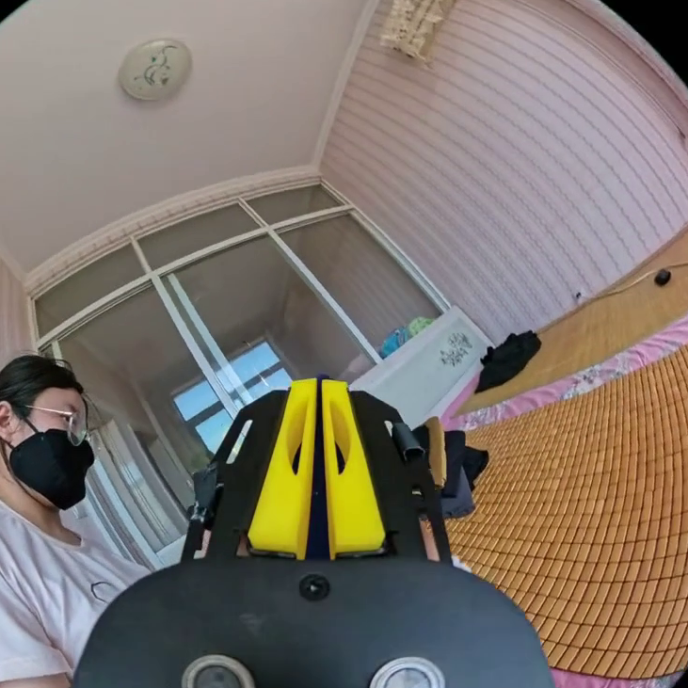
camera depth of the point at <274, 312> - 74 in
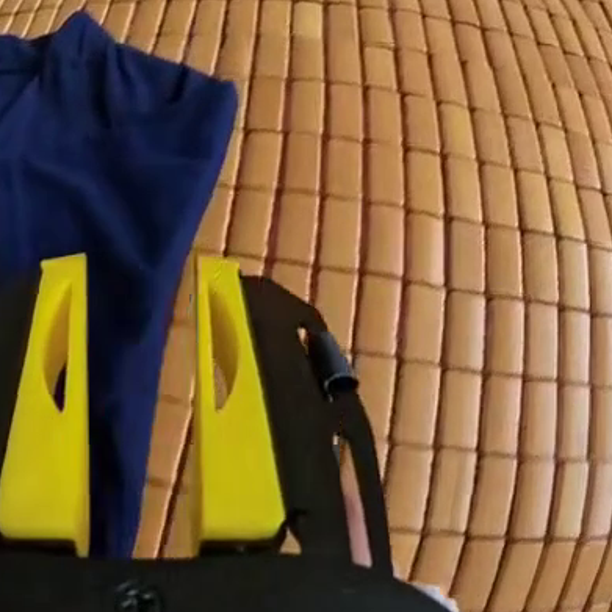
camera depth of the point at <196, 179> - 9 in
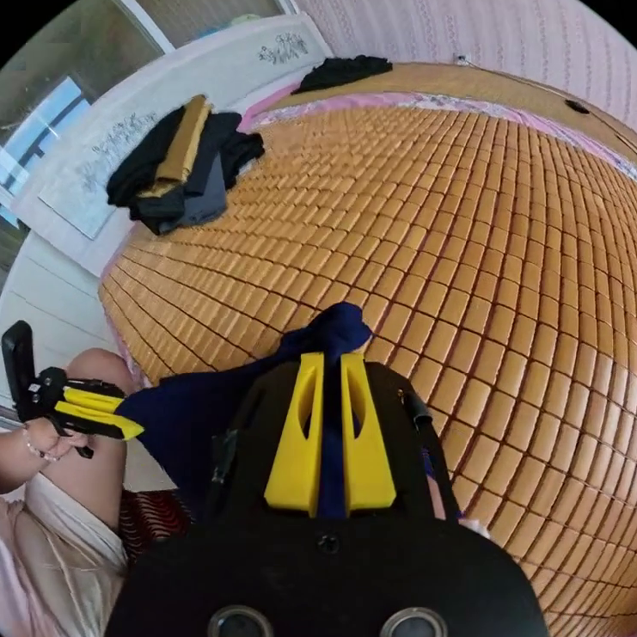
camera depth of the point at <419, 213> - 12 in
